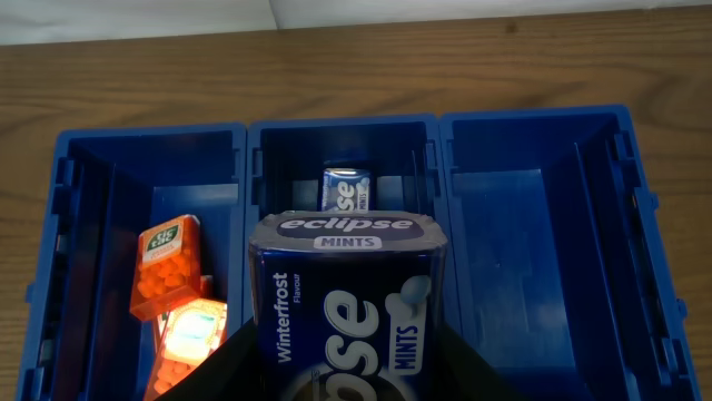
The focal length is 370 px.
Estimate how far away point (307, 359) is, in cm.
7.1
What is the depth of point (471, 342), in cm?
16.1
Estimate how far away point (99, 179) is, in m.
0.202
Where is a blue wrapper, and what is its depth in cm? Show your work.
Location: (347, 191)
Opposite edges: (322, 189), (371, 189)
Size in the image = 371 - 322 = 49 px
Real size: about 3.1 cm
Distance from the camera = focal length * real size / size in the image = 370 * 3.1 / 49 = 23.4 cm
